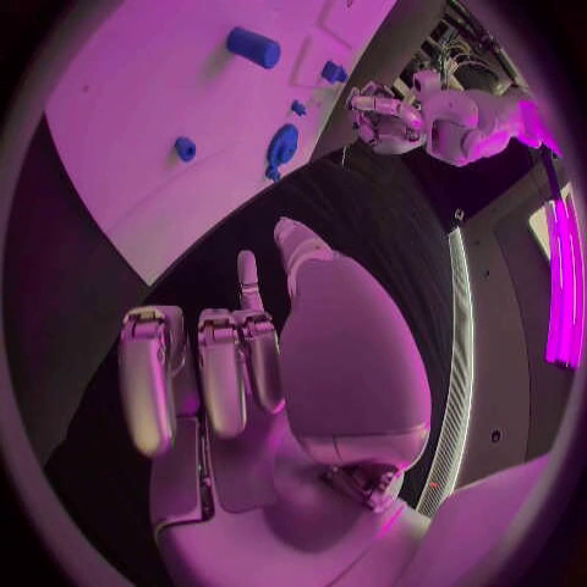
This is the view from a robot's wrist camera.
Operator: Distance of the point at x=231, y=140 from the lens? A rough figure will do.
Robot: approx. 14 centimeters
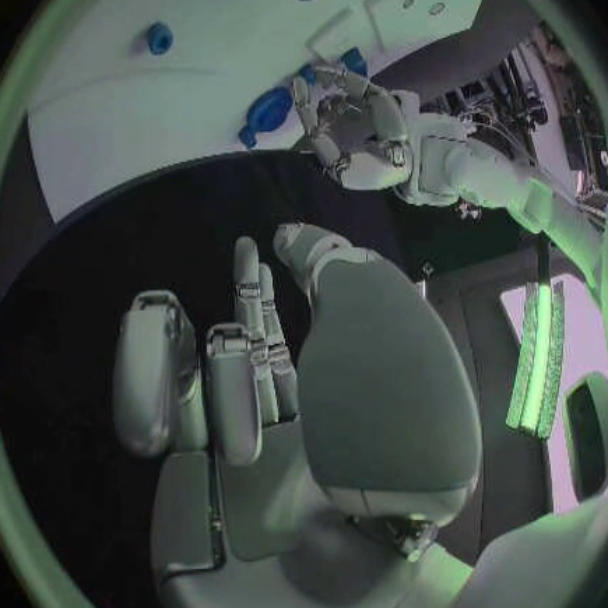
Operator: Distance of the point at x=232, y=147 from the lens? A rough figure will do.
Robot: approx. 23 centimeters
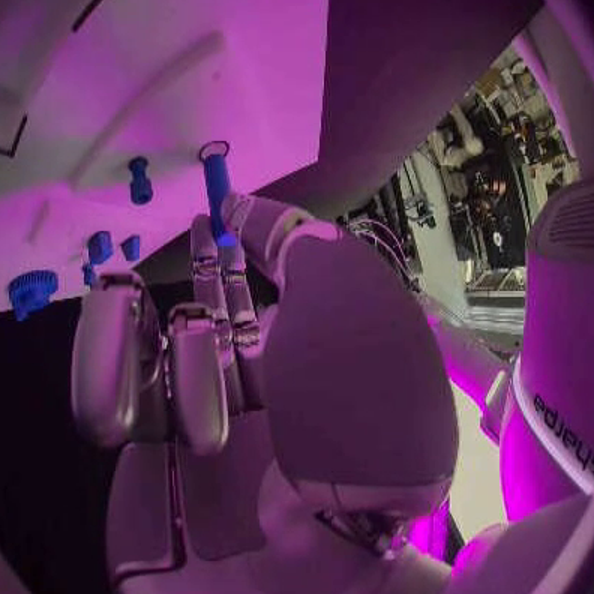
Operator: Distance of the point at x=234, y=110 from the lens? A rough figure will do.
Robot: approx. 10 centimeters
